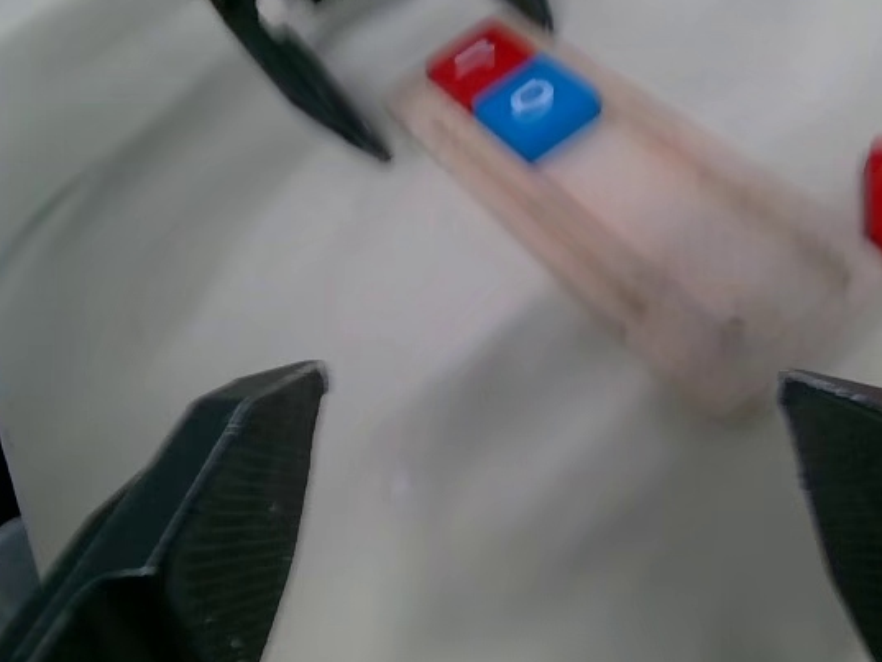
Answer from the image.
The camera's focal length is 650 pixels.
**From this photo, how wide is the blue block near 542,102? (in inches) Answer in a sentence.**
The blue block near 542,102 measures 1.3 in across.

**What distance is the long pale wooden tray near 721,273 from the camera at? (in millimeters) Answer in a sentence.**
From the viewpoint of this photo, the long pale wooden tray near 721,273 is 164 mm away.

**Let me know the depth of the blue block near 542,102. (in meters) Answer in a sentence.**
In camera coordinates, the blue block near 542,102 has a depth of 0.207 m.

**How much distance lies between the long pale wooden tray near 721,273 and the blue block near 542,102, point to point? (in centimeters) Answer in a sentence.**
The long pale wooden tray near 721,273 and the blue block near 542,102 sit about 8.5 cm from each other.

